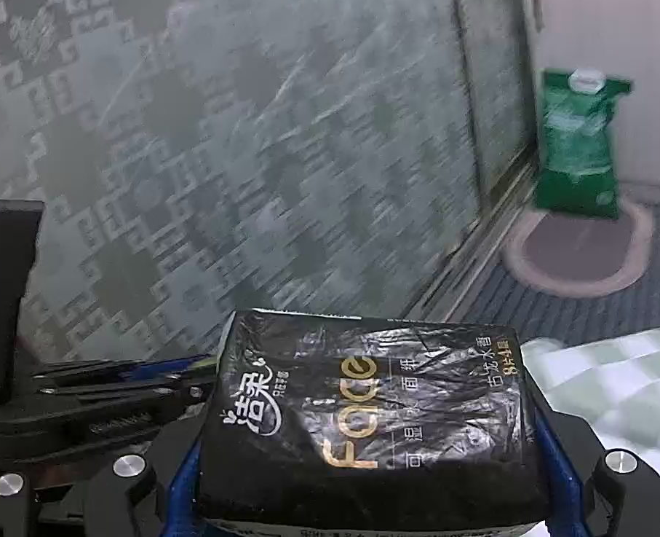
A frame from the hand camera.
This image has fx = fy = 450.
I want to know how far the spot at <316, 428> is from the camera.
The spot at <316, 428> sits about 8.3 cm away.
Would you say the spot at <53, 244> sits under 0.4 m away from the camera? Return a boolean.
True
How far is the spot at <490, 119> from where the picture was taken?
Maybe 104.1 cm.
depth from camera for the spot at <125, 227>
Close to 36.6 cm.
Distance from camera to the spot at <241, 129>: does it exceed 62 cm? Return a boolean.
False
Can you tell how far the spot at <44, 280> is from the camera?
It's 31.4 cm away.
